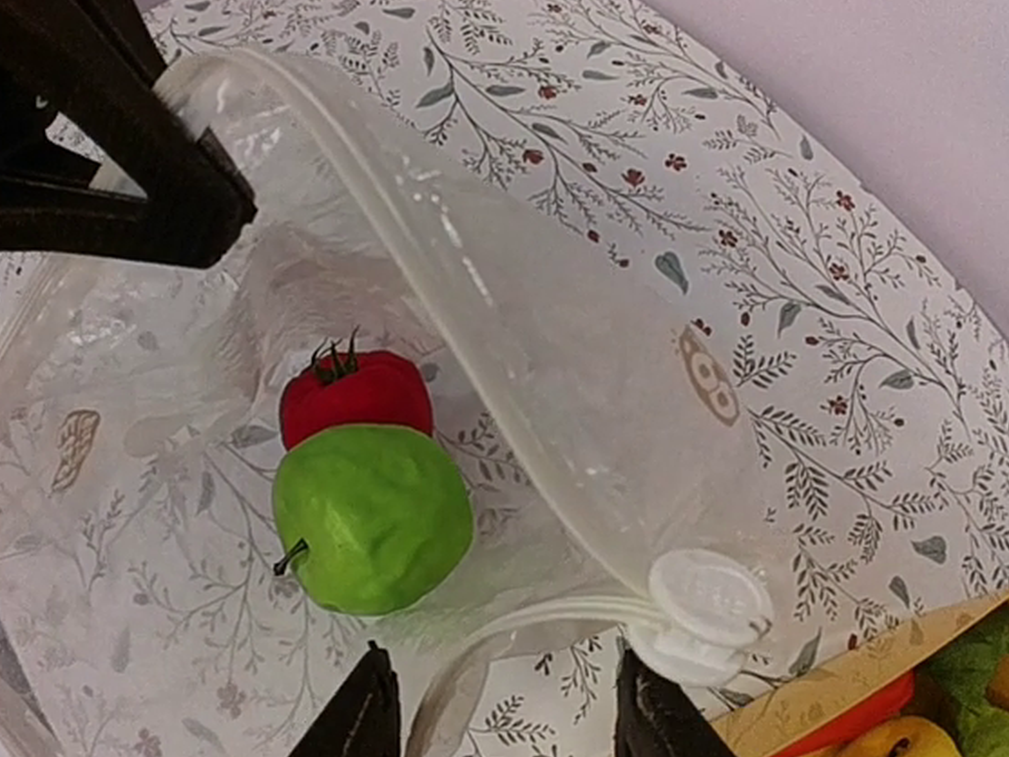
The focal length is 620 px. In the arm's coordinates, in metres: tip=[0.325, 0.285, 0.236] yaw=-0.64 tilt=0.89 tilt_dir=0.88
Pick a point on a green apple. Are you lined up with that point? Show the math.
Green apple: pixel (374, 515)
Spot straight below the gripper: (479, 646)
Offset right in the image ≈ -0.040 m
Offset up in the image ≈ 0.050 m
Image right, in the arm's axes = (cos(yaw), sin(yaw)) = (cos(-0.64), sin(-0.64)) = (0.802, -0.597)
Image up, in the arm's axes = (-sin(yaw), cos(yaw)) = (0.597, 0.802)
Move = offset right · image right + offset up · image up = -0.040 · (0.802, -0.597) + 0.050 · (0.597, 0.802) = (-0.002, 0.064) m
Target = tip + move = (0.325, 0.285) + (-0.002, 0.064) = (0.323, 0.349) m
Length of the move = √((-0.002)² + 0.064²) = 0.064 m
Lined up (within 0.02 m)? 0.064 ≥ 0.02, so no
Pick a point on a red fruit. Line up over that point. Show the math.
Red fruit: pixel (355, 393)
Spot straight below the gripper: (479, 646)
Offset right in the image ≈ -0.056 m
Offset up in the image ≈ 0.112 m
Image right, in the arm's axes = (cos(yaw), sin(yaw)) = (cos(-0.64), sin(-0.64)) = (0.802, -0.597)
Image up, in the arm's axes = (-sin(yaw), cos(yaw)) = (0.597, 0.802)
Move = offset right · image right + offset up · image up = -0.056 · (0.802, -0.597) + 0.112 · (0.597, 0.802) = (0.022, 0.123) m
Target = tip + move = (0.325, 0.285) + (0.022, 0.123) = (0.347, 0.408) m
Length of the move = √(0.022² + 0.123²) = 0.125 m
Already lined up (within 0.02 m)? 0.125 ≥ 0.02, so no
